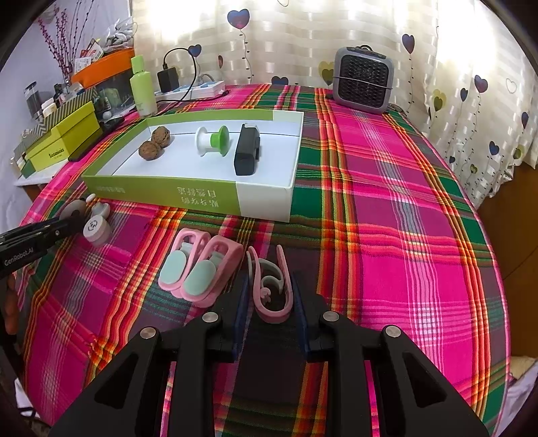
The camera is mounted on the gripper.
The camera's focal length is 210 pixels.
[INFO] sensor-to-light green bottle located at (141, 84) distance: 30 centimeters
